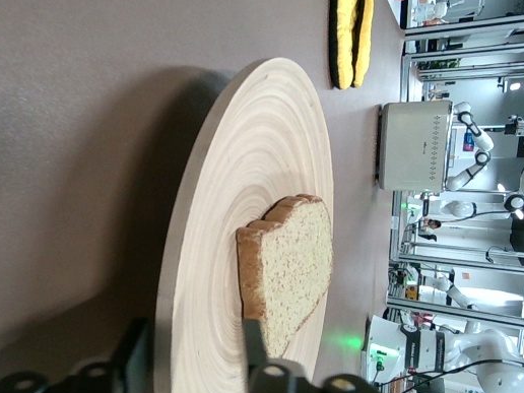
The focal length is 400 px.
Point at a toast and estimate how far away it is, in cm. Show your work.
Location: (287, 269)
Endpoints: (281, 199), (289, 343)
Size in pixels = √((289 − 281)² + (343 − 199)²) = 144 px
True size ≈ 12.0 cm
Depth = focal length × true size / size in pixels = 400 × 12.0 / 144 = 33.3 cm
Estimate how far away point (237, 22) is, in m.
0.290
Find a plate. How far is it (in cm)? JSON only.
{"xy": [227, 264], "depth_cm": 26.8}
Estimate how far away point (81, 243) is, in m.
0.171
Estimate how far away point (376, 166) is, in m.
1.110
